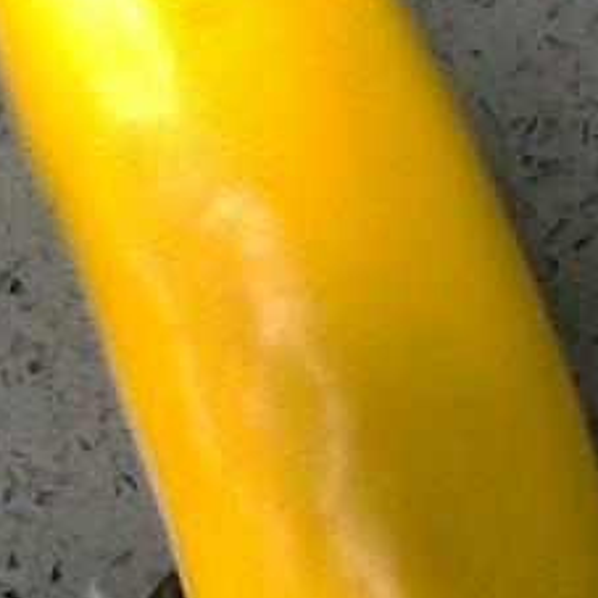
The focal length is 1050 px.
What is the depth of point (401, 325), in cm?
7.7
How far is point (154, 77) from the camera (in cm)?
8.1
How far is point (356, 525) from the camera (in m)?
0.07
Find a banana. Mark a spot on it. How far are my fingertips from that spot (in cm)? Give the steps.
Where the fingertips would meet: pixel (368, 593), depth ≈ 10.0 cm
Banana: pixel (346, 383), depth ≈ 7.6 cm
Ahead = object depth - fingertip depth = 7.6 - 10.0 = -2.4 cm
Right of the fingertips ≈ -0.3 cm
Down from the fingertips ≈ -2.1 cm
Total distance = sqrt(ahead^2 + right^2 + down^2) = sqrt((-2.4)^2 + (-0.3)^2 + (-2.1)^2) = 3.2 cm
